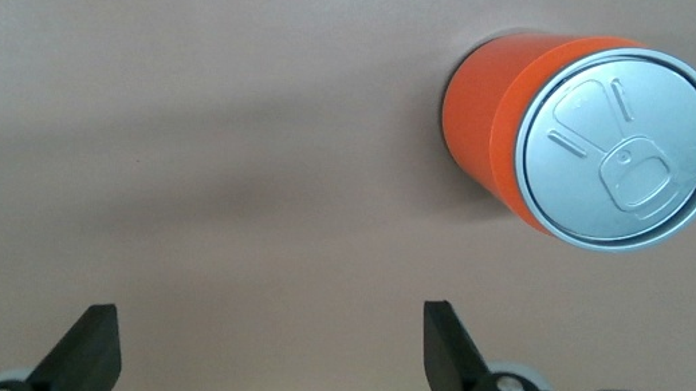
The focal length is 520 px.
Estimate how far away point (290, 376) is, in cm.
67.1
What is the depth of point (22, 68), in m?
0.602
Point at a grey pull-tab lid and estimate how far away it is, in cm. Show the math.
Position in the image: (620, 151)
Endpoints: (620, 48), (620, 249)
Size in the image = 249 - 48 = 201 px
True size ~ 16.4 cm
Depth = focal length * true size / size in the image = 520 * 16.4 / 201 = 42.4 cm
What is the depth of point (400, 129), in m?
0.611
